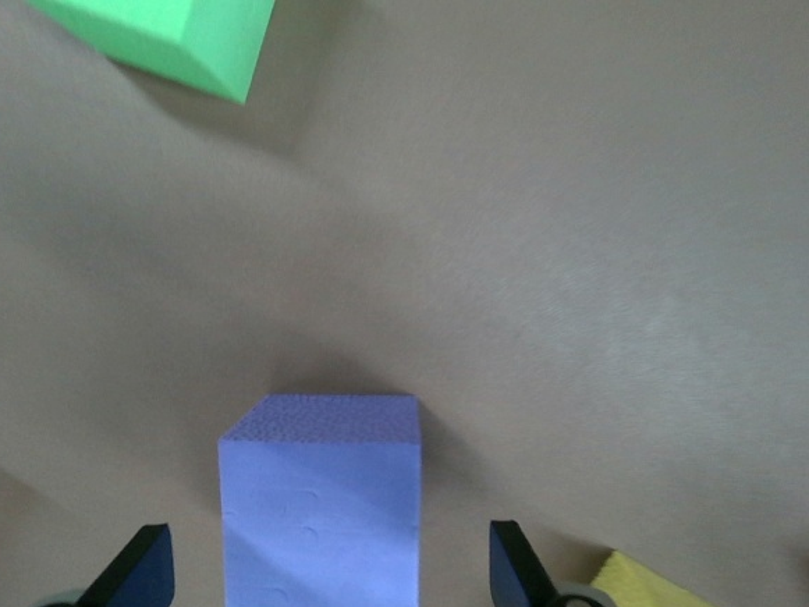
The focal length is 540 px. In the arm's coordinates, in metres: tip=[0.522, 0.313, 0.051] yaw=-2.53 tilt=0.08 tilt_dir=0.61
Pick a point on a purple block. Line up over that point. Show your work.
Purple block: pixel (322, 469)
Spot straight below the gripper: (331, 532)
Offset right in the image ~ -0.002 m
Offset up in the image ~ 0.022 m
Image right, in the arm's axes = (cos(yaw), sin(yaw)) = (cos(-2.53), sin(-2.53)) = (-0.819, -0.574)
Image up, in the arm's axes = (-sin(yaw), cos(yaw)) = (0.574, -0.819)
Move = offset right * image right + offset up * image up = -0.002 * (-0.819, -0.574) + 0.022 * (0.574, -0.819) = (0.014, -0.017) m
Target = tip + move = (0.522, 0.313) + (0.014, -0.017) = (0.536, 0.296) m
Length of the move = sqrt(0.014**2 + (-0.017)**2) = 0.022 m
Lined up to begin with (within 0.02 m)? 0.022 >= 0.02, so no
